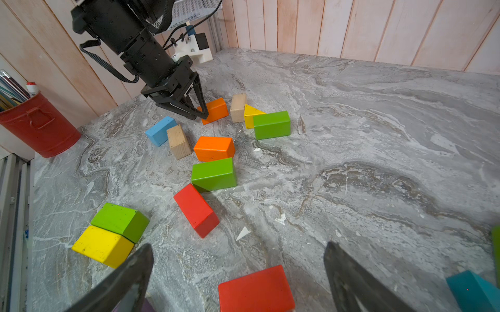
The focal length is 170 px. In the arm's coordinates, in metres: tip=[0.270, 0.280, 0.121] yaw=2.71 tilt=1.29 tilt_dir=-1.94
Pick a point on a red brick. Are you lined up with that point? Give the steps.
Red brick: pixel (256, 289)
Spot straight below the gripper: (258, 289)
Offset right in the image ~ -0.002 m
Offset up in the image ~ 0.000 m
Image right, in the arm's axes = (cos(yaw), sin(yaw)) = (cos(2.71), sin(2.71)) = (-0.908, 0.418)
Image up, in the arm's axes = (-sin(yaw), cos(yaw)) = (-0.418, -0.908)
Move = offset right * image right + offset up * image up = -0.002 * (-0.908, 0.418) + 0.000 * (-0.418, -0.908) = (0.002, -0.001) m
Goal = tip + move = (0.270, 0.280) + (0.002, -0.001) = (0.272, 0.279) m
Distance to move = sqrt(0.002**2 + (-0.001)**2) = 0.002 m
Lined up (within 0.02 m)? 0.002 < 0.02, so yes
